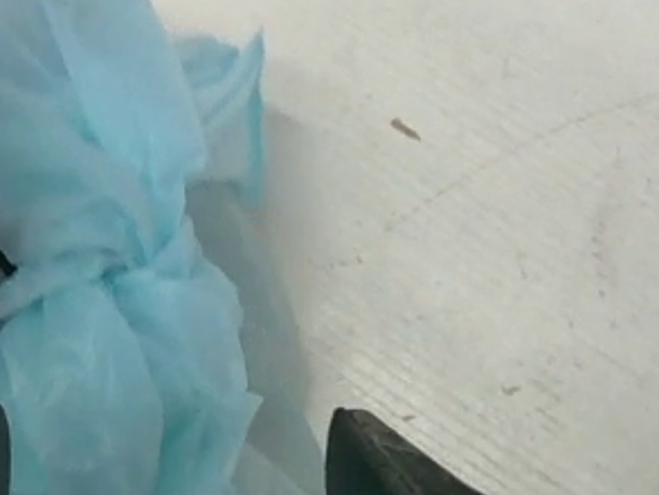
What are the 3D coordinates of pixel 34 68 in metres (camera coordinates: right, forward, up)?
(-0.061, 0.198, 0.037)

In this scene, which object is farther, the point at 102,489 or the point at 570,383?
the point at 570,383

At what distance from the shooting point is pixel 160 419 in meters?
0.18

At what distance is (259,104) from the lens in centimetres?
35.8

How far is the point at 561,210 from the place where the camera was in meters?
0.35

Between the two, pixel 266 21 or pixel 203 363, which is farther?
pixel 266 21

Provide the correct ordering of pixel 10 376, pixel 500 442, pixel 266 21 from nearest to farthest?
pixel 10 376 < pixel 500 442 < pixel 266 21

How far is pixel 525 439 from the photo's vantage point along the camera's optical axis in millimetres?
321

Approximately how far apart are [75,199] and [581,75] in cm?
23.2

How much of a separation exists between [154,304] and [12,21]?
7.3 cm

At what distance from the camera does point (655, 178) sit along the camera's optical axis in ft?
1.14

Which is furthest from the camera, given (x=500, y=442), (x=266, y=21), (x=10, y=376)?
(x=266, y=21)

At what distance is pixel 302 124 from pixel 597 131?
10.2 cm

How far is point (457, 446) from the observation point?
0.32 meters

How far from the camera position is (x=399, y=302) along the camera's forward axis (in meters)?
0.34

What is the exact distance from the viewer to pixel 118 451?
0.17 m

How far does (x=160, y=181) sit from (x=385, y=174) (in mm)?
171

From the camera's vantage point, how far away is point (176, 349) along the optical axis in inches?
7.08

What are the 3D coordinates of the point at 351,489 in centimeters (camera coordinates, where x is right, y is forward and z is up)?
(0.3, 13.0, -3.2)

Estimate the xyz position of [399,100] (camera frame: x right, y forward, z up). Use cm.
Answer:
(2.4, 36.6, 5.3)

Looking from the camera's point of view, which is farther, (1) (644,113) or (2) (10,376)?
(1) (644,113)

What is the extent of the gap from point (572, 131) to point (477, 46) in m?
0.05

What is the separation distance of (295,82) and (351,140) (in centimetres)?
3.3
